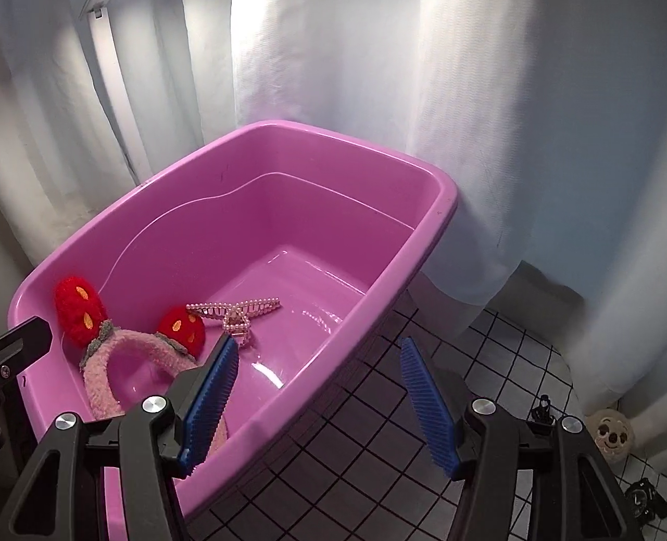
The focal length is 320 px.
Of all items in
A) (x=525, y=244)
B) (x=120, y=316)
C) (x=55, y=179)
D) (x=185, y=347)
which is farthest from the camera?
(x=55, y=179)

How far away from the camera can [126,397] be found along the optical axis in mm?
279

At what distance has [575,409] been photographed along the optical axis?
28.3 centimetres

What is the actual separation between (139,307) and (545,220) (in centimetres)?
44.7

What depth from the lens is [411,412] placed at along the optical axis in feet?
1.01

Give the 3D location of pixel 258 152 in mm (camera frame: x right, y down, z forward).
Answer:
(-87, -138, 349)

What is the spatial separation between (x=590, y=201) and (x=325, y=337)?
327 mm

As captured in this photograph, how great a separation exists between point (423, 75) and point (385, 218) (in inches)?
5.76

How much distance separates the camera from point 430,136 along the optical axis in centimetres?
24.8

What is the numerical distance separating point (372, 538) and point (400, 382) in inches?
6.89

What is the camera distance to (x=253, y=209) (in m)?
0.39

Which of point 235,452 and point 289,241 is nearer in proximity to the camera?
point 235,452

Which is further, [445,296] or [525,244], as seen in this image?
[445,296]

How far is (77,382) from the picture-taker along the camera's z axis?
19.6 cm

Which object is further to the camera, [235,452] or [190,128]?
[190,128]

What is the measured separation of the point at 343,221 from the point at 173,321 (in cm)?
22.6

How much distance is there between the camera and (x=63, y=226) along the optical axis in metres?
0.42

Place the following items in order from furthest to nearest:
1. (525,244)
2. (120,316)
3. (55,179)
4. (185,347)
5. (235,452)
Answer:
(55,179) > (185,347) > (120,316) > (525,244) > (235,452)

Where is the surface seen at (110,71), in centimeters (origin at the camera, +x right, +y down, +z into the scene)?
(-29.8, -27.0, 28.8)

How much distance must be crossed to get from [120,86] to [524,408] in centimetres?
66.1

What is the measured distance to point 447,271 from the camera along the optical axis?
12.40 inches

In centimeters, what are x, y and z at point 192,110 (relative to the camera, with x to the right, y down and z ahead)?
(-24.5, -28.3, 47.4)

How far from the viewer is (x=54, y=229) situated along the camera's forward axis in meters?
0.40
